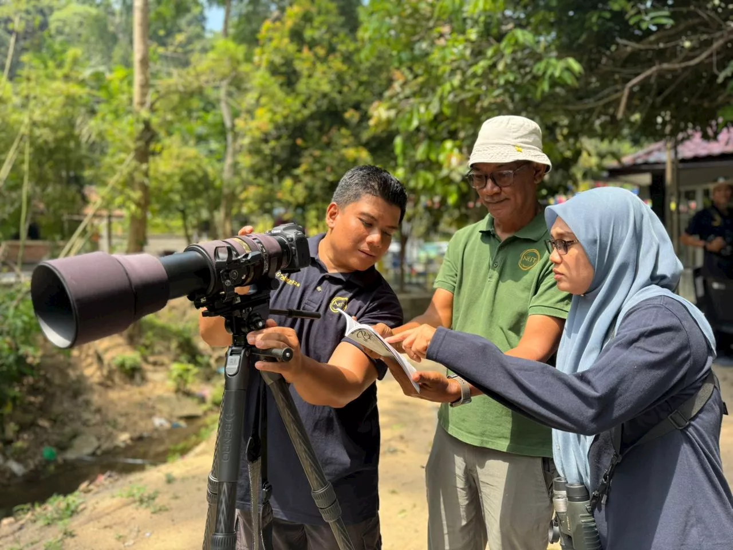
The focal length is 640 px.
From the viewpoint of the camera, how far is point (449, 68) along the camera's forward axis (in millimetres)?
5344

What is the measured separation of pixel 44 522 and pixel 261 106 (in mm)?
7672

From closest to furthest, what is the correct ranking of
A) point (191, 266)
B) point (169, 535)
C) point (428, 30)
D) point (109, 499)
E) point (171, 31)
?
1. point (191, 266)
2. point (169, 535)
3. point (109, 499)
4. point (428, 30)
5. point (171, 31)

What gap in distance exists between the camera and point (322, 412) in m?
1.77

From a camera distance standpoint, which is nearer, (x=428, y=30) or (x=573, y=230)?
(x=573, y=230)

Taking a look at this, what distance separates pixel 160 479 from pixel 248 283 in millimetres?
3837

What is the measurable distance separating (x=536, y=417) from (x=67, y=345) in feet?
2.86

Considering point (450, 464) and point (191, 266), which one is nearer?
point (191, 266)

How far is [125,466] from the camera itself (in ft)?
20.8

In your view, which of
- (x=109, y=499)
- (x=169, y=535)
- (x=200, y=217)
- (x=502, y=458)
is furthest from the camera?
(x=200, y=217)

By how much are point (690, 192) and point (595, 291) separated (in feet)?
36.1

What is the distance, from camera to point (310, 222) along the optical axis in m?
10.7

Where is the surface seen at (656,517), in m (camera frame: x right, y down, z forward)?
(0.59, 0.50, 1.31)

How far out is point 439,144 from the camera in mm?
5801

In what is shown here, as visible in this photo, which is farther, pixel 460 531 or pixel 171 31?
pixel 171 31

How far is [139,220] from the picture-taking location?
9.08 m

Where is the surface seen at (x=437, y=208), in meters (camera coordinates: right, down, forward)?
(0.89, -0.83, 7.96)

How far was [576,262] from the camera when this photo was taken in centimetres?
145

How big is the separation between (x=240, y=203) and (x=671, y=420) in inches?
487

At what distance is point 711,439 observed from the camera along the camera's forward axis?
1317mm

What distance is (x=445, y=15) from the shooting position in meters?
5.45

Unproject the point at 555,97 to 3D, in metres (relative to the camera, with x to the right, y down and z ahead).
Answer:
(1.58, -1.49, 5.38)

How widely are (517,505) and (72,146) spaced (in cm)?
855
